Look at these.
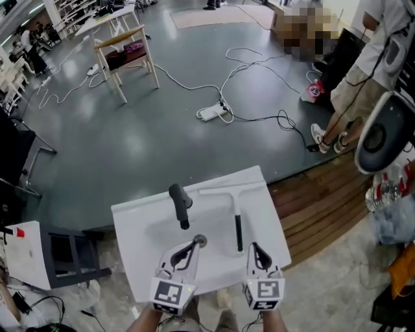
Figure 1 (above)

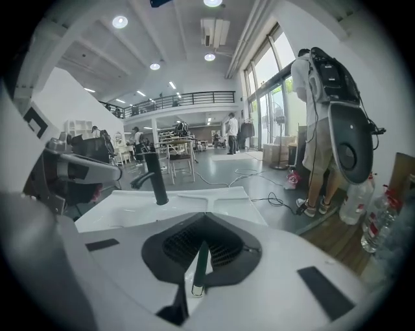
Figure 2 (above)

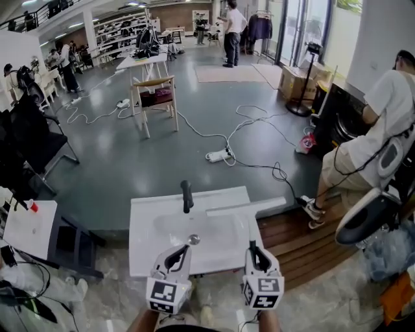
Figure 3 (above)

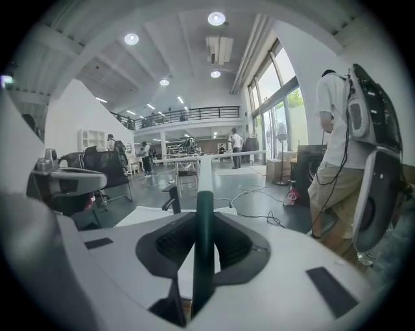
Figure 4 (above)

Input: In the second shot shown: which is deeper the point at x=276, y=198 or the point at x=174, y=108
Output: the point at x=174, y=108
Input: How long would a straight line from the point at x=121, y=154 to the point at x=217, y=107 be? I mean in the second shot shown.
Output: 531 cm
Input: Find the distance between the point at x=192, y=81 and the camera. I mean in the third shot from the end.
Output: 475 cm
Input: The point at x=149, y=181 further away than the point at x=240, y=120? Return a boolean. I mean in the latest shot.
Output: false
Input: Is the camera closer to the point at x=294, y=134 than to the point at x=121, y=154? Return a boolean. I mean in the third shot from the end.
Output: true
